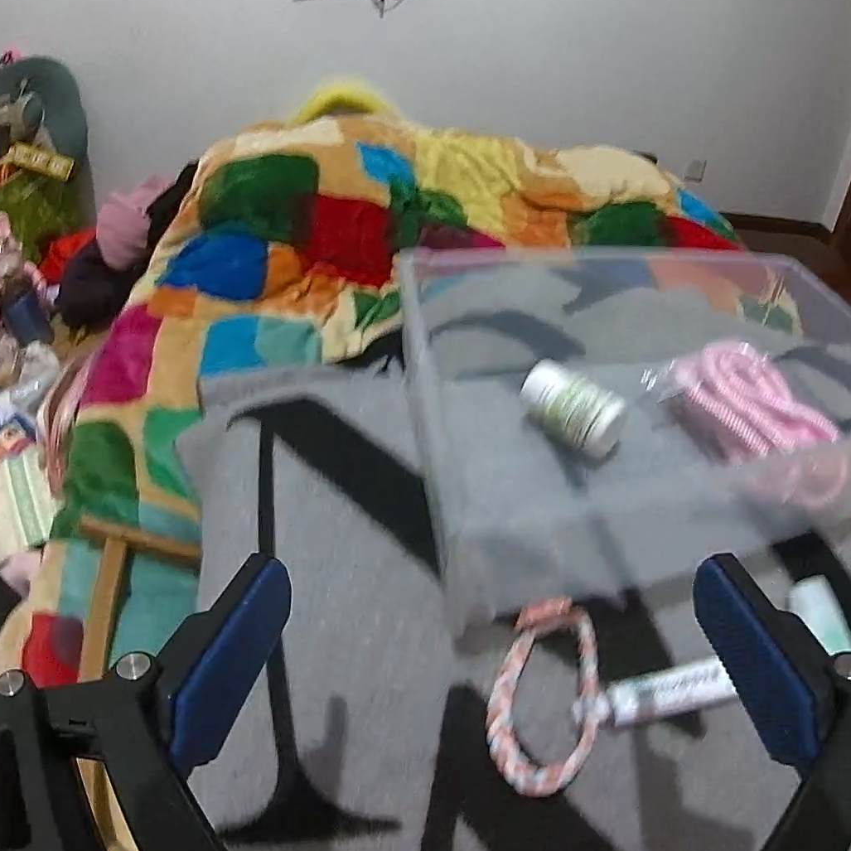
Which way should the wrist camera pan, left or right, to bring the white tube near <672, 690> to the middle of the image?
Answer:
Right
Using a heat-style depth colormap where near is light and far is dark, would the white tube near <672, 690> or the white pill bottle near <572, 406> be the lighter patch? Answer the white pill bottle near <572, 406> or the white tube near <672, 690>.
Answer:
The white tube
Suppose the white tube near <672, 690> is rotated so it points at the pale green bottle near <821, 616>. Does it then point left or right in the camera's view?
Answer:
Right
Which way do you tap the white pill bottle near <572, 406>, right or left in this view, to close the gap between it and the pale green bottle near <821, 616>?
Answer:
Right
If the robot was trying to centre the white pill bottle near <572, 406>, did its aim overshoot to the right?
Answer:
No
